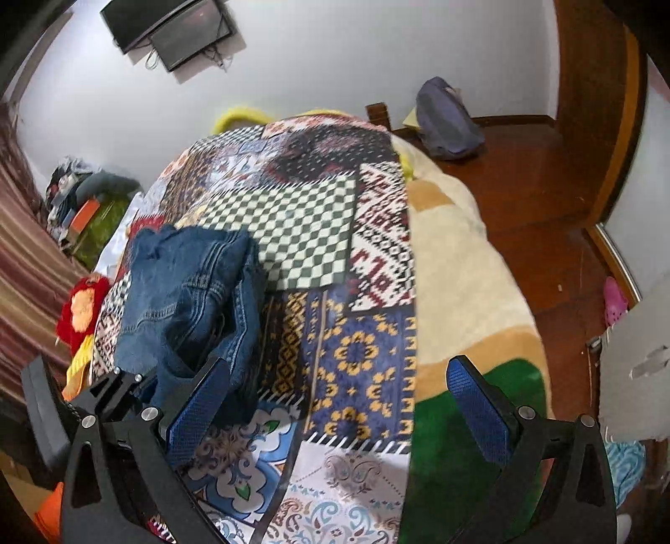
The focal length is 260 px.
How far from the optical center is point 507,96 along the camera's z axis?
3.527ft

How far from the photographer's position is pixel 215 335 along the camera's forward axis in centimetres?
21.6

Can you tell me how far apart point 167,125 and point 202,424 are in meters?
1.711

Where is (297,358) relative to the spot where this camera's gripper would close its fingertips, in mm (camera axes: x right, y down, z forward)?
(-43, 43, 129)

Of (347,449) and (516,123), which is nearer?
(347,449)

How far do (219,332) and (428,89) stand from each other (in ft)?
4.788

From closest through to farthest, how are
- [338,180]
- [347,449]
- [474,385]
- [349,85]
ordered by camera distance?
[474,385], [347,449], [338,180], [349,85]

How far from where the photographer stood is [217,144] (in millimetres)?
610

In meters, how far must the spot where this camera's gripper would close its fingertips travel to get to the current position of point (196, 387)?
0.073

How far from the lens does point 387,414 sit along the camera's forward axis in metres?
0.189

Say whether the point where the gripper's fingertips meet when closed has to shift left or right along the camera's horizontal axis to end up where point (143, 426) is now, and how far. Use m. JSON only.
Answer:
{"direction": "left", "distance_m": 0.062}

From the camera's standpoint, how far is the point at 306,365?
0.250 meters

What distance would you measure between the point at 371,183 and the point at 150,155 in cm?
166.8

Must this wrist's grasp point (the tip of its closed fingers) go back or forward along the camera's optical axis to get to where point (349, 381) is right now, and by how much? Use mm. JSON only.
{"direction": "forward", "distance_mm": 92}

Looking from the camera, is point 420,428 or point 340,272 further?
point 340,272

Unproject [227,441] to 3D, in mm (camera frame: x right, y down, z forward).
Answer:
(-114, 164, 211)

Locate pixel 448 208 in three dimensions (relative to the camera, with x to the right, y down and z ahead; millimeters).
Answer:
(134, -90, 284)

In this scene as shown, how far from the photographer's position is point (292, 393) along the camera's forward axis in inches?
9.52

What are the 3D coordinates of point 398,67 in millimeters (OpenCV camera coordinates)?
(328, -1163, 1004)

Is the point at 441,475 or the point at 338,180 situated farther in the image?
the point at 338,180

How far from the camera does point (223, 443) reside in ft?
0.681

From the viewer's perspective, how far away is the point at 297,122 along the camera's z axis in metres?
0.583

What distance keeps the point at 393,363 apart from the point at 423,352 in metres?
0.028

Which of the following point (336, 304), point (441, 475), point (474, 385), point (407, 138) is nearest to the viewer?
point (474, 385)

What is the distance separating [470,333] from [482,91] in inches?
67.26

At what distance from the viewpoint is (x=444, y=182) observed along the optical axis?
454 millimetres

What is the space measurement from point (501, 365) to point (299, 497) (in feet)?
0.664
